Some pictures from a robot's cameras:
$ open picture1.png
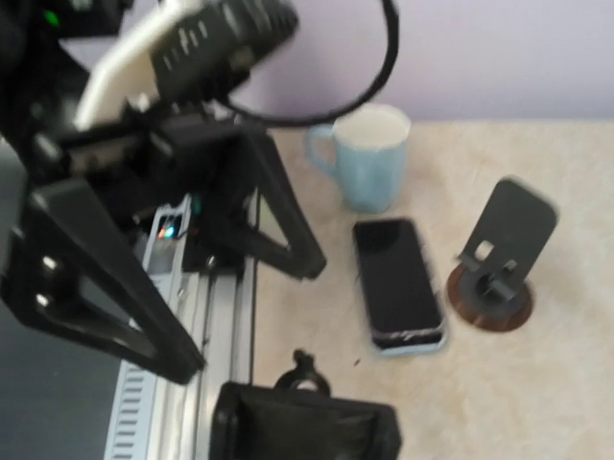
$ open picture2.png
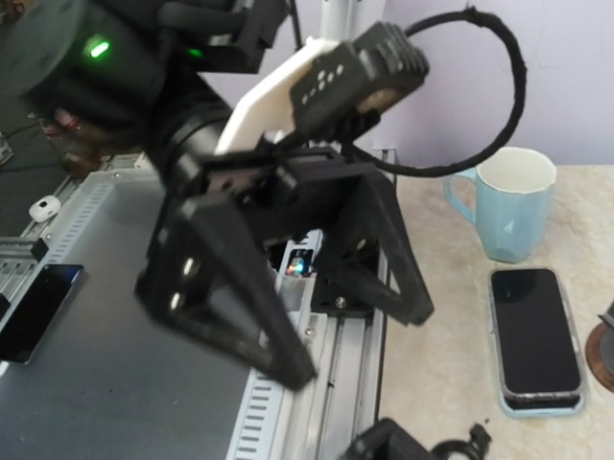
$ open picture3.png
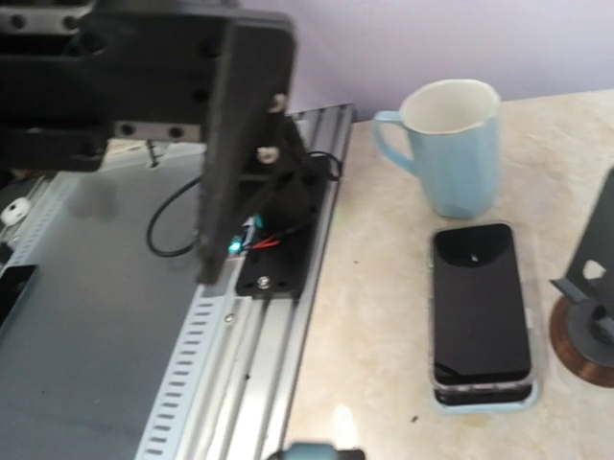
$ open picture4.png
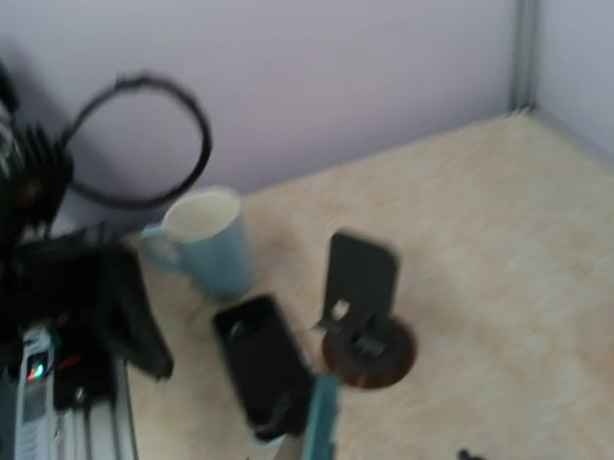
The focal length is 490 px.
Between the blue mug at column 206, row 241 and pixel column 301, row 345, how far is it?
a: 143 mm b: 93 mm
a
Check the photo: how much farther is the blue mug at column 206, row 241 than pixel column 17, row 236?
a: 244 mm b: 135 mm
a
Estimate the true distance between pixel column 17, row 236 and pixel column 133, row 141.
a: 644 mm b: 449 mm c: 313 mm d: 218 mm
b
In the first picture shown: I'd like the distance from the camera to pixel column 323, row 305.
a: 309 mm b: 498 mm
b
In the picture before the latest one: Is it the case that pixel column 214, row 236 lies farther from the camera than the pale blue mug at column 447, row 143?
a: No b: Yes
a
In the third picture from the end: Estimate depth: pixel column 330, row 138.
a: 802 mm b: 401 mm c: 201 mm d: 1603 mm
c
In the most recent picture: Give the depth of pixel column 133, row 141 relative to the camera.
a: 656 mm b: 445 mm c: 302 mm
a
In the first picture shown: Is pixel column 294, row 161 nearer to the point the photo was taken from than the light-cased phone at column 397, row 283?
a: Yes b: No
b
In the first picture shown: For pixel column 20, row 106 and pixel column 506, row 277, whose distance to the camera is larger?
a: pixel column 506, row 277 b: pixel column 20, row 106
a
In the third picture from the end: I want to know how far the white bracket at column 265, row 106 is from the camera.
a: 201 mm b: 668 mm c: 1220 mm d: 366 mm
a
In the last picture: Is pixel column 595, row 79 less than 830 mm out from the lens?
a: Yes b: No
a
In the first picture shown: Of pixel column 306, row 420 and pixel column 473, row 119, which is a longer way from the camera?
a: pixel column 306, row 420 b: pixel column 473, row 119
b
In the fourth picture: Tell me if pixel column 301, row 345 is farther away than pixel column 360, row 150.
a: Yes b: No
b
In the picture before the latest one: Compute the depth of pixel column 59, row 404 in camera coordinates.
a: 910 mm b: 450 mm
b
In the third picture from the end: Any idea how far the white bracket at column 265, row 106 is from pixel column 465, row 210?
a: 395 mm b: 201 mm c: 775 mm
a
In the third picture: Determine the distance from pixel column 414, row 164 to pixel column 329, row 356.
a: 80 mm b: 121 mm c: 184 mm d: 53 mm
c
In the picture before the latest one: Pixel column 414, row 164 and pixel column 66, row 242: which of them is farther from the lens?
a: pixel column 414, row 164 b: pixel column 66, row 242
b
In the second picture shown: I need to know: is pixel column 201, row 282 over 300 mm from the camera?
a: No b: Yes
a
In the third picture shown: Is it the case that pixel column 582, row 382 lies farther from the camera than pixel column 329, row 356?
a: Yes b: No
b
